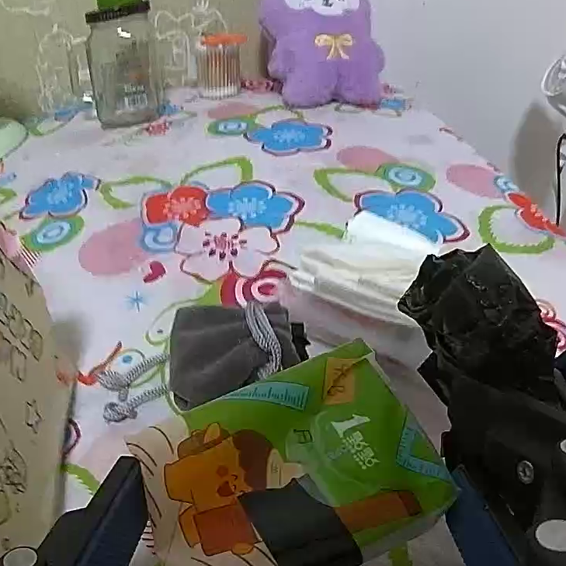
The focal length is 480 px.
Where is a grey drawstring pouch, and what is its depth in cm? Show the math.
Location: (229, 355)
Edge pixels: (168, 366), (288, 315)
Apparent span = √((288 − 168)² + (366 − 315)²) = 130 px
Real span ≈ 5.4 cm
Depth = focal length × real span ÷ apparent span = 480 × 5.4 ÷ 130 = 19.9 cm
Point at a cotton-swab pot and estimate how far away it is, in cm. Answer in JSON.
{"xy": [223, 64], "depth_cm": 50.1}
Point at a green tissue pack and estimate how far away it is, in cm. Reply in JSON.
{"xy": [298, 480], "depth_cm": 11.0}
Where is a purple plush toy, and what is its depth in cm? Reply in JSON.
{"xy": [326, 28], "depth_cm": 45.7}
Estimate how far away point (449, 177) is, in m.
0.37
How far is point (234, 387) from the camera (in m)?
0.19
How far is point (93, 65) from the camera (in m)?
0.42
